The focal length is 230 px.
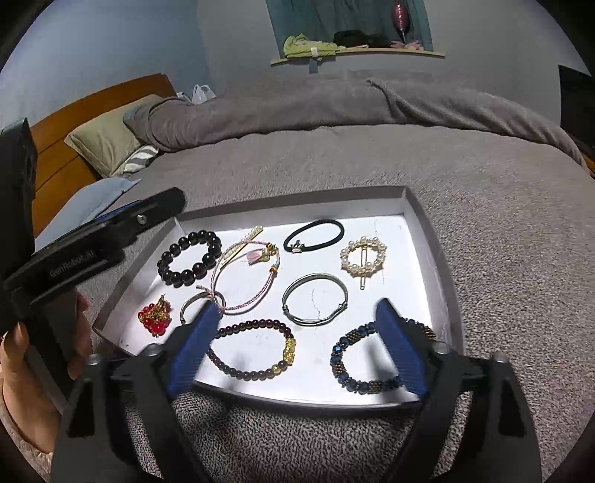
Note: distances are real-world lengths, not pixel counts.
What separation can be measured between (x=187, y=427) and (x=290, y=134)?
631 mm

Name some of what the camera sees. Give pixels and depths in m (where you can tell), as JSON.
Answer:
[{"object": "thin silver bangle", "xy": [193, 307]}, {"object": "shallow white cardboard tray", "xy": [419, 240], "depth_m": 0.177}, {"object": "grey bedspread", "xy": [483, 185], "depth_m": 0.233}]

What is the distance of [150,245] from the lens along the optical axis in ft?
0.809

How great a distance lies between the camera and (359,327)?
0.474ft

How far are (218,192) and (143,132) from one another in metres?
0.833

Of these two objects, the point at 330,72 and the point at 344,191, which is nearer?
the point at 344,191

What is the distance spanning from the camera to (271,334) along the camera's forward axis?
160 millimetres

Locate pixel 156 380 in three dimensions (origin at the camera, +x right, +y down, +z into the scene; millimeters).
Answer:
(-43, 43, 53)

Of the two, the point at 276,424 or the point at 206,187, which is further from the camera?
the point at 206,187

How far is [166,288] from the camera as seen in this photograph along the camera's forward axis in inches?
8.89

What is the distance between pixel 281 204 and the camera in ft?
0.813

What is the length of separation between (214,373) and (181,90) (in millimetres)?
2116

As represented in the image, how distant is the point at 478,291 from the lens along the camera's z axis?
5.27 inches

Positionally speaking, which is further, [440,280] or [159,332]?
[159,332]

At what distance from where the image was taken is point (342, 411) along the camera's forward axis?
104 mm

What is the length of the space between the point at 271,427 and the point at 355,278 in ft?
0.420

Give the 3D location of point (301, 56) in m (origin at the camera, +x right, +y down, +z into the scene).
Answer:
(0.058, -1.672, 1.539)

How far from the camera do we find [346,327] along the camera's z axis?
15.0 cm
